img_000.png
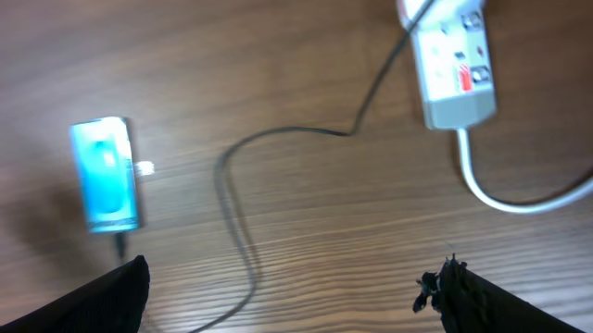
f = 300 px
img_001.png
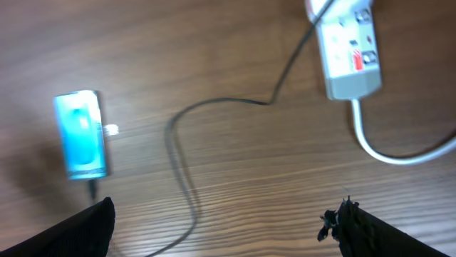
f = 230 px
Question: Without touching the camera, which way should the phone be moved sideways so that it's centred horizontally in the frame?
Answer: right

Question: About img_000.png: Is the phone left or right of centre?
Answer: left

